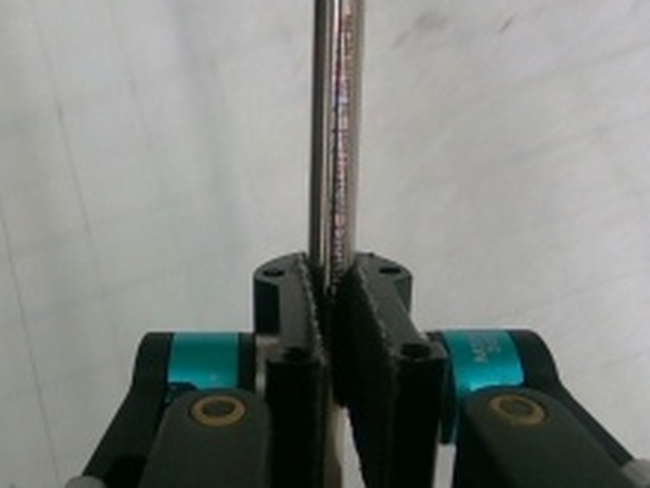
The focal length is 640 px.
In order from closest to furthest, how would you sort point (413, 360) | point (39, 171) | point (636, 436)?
point (413, 360) → point (636, 436) → point (39, 171)

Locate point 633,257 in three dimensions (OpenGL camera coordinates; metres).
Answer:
(0.078, -0.004, -0.172)

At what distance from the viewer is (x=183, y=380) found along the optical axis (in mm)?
81

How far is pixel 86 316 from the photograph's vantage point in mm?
169

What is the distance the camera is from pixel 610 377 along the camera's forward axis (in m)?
0.163

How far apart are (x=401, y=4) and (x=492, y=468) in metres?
0.160

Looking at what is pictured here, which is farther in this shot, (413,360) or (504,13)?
(504,13)

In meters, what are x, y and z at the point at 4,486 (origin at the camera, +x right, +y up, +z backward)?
(-0.085, -0.064, -0.157)

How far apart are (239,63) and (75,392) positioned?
4.13 inches

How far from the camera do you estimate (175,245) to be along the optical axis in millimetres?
175

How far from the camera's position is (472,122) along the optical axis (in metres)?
0.183

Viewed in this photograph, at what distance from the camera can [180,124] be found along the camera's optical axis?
0.606 feet

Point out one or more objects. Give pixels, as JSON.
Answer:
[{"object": "steel shank", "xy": [336, 110]}]

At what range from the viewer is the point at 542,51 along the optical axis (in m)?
0.189

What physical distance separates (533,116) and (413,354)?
123 mm

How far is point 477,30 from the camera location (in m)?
0.191

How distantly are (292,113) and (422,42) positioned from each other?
0.042 meters

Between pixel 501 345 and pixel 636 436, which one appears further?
pixel 636 436
